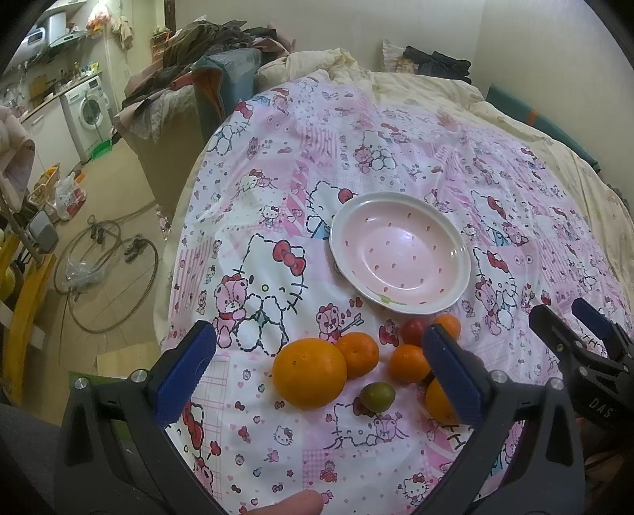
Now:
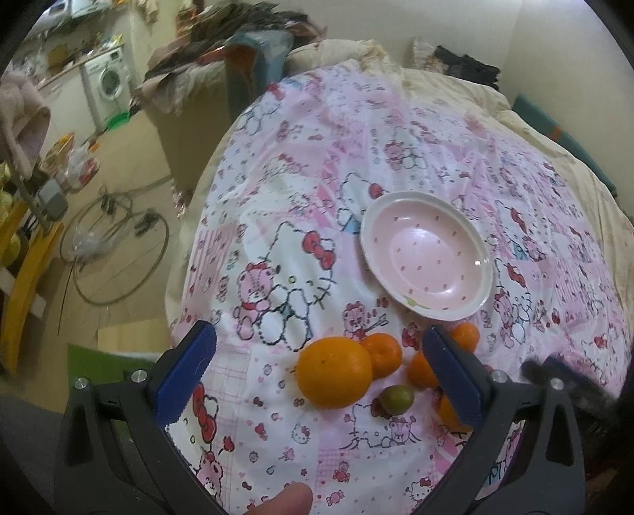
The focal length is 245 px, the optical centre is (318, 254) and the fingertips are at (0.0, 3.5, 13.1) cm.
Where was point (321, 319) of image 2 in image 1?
[295, 323]
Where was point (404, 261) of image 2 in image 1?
[377, 260]
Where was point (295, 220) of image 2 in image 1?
[265, 231]
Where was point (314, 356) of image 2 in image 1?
[287, 359]
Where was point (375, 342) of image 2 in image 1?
[350, 341]
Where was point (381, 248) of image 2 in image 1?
[352, 250]
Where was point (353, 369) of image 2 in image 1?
[324, 369]
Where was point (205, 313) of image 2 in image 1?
[188, 327]
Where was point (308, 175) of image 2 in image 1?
[277, 188]
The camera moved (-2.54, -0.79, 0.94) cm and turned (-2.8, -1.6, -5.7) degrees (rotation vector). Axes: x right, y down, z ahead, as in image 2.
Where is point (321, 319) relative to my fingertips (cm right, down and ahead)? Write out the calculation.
In image 1: (295, 323)
Lens distortion: small
Without the rotation = (295, 323) rotated by (2.8, 1.6, 5.7) degrees = (296, 308)
Disparity in x = 296 − 321 = -25 px
Pixels from centre = 296 − 318 = -22 px
Depth = (focal length × move right − pixels from centre × move ahead) ÷ disparity = (245 × (-2.54) − (-22) × 0.94) ÷ (-25) = (-622.3 − (-20.68)) ÷ (-25) = -601.62 ÷ (-25) = 24.1 cm
Right of the camera = (x − centre x) × depth ÷ focal length = (321 − 318) × 24.1 ÷ 245 = 0.3 cm
Down from the camera = (y − centre y) × depth ÷ focal length = (319 − 254) × 24.1 ÷ 245 = 6.4 cm
Offset = (right, down, depth) − fingertips = (0.3, 6.4, 24.1) − (0.0, 3.5, 13.1) = (0.3, 2.9, 11.0) cm
If I closed now, would that point be between the fingertips? no
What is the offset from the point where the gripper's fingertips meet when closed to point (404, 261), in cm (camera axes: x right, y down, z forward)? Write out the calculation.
In image 1: (377, 260)
Lens distortion: too large to triangulate
Depth ≈ 30.7 cm
Right of the camera ≈ 11.3 cm
Down from the camera ≈ 0.9 cm
Offset = (right, down, depth) − fingertips = (11.3, 0.9, 30.7) − (0.0, 3.5, 13.1) = (11.3, -2.6, 17.6) cm
If I closed now, would that point be between the fingertips? no
